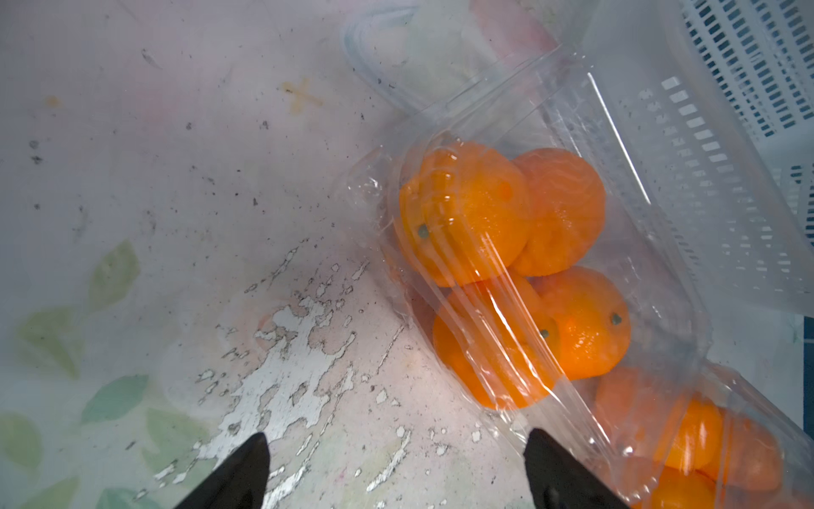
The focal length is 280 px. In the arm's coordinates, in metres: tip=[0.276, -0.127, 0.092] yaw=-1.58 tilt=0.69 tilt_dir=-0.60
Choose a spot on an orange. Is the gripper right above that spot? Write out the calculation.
Orange: at (566, 189)
Spot straight below the gripper: (338, 373)
Offset right in the image ~ 0.129 m
Offset up in the image ~ 0.106 m
Image right, in the arm's axes = (cos(yaw), sin(yaw)) = (cos(-1.58), sin(-1.58)) = (-0.009, -1.000)
Image up, in the arm's axes = (-sin(yaw), cos(yaw)) = (1.000, -0.009)
Move = offset right * image right + offset up * image up = 0.129 * (-0.009, -1.000) + 0.106 * (1.000, -0.009) = (0.105, -0.130) m
New position = tip + move = (0.276, -0.127) + (0.105, -0.130) = (0.381, -0.257) m
Length of the move = sqrt(0.105**2 + (-0.130)**2) = 0.167 m
Lined up (within 0.02 m)? 0.167 >= 0.02, so no
